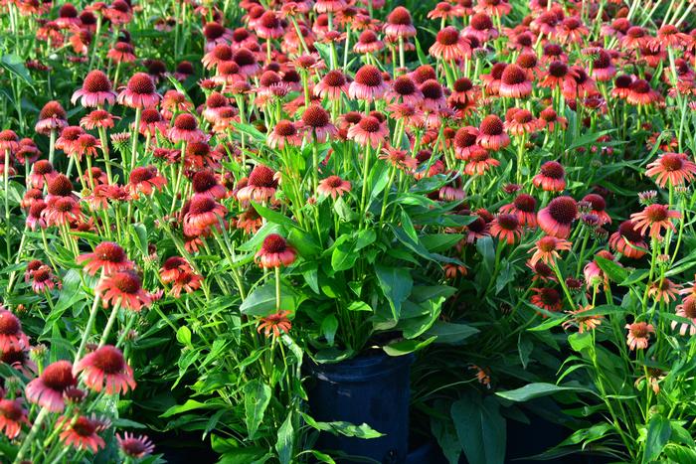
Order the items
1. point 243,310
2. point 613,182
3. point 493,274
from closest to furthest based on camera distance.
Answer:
point 243,310, point 493,274, point 613,182

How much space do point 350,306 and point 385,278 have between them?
0.13 metres

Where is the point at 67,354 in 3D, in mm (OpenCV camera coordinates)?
(-748, 326, 2615)

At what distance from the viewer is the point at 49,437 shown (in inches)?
72.7

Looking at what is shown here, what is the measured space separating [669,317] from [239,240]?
1.28 meters

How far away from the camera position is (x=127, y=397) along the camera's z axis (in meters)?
2.82

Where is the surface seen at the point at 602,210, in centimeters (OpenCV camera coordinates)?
(82, -7, 316)

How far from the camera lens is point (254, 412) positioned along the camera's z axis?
2.64 metres

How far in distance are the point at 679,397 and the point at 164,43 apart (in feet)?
11.4

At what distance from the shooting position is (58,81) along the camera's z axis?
4.62 metres

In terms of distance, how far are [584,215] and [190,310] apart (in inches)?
46.7

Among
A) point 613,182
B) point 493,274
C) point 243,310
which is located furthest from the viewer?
point 613,182

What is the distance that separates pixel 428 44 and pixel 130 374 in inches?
174

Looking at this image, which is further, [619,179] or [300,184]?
[619,179]

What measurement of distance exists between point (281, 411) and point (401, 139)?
0.87 meters

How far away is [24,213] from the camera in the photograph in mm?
3350

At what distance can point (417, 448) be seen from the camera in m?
3.17

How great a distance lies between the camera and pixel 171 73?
16.7 ft

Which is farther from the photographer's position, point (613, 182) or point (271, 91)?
point (613, 182)

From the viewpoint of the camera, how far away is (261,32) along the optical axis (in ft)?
13.8

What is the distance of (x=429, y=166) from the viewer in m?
3.03

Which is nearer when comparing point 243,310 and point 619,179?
point 243,310

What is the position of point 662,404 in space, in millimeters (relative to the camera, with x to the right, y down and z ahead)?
(878, 483, 2738)
